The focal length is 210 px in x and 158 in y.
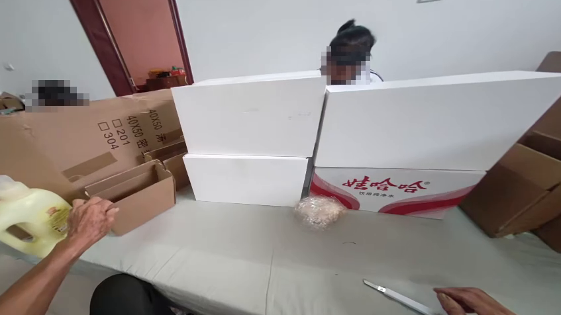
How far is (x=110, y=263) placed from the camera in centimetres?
38.2

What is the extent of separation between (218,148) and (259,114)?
6.10 inches

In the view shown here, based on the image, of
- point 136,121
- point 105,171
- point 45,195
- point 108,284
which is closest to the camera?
point 108,284

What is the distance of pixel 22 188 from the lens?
0.338m

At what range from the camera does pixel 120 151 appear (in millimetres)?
606

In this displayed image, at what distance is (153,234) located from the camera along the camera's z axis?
1.578 feet

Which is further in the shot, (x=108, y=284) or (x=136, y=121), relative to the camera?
(x=136, y=121)

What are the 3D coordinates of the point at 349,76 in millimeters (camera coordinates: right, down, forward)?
(304, -497, 1228)

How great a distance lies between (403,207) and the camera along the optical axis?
65.1cm

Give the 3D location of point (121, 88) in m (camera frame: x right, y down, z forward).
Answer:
(-1.561, -0.921, 1.946)

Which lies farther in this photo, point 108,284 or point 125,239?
point 125,239

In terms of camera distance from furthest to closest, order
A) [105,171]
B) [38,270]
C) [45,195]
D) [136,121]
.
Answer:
[136,121] > [105,171] > [45,195] > [38,270]

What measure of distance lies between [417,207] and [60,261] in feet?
2.697

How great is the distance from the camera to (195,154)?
0.574 metres

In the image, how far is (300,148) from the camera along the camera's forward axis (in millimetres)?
560

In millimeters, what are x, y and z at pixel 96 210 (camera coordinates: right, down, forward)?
(-361, 133, 325)

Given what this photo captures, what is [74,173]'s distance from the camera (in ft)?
1.533

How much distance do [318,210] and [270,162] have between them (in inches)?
8.44

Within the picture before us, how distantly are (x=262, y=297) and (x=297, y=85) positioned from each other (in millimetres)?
576

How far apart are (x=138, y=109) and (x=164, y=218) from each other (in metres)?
0.485

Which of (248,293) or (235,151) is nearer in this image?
(248,293)

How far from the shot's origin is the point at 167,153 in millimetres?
805

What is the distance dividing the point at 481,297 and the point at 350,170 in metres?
0.358
